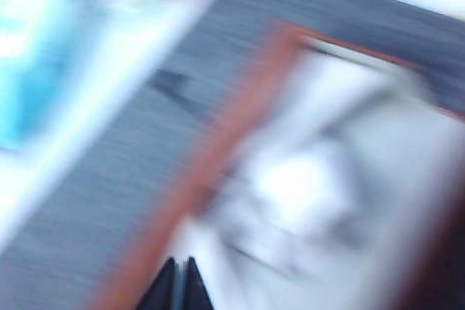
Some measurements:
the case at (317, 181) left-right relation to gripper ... Right.
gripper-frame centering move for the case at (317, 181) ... 0.042m to the right; 0.031m down.
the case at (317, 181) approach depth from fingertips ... 0.060m.
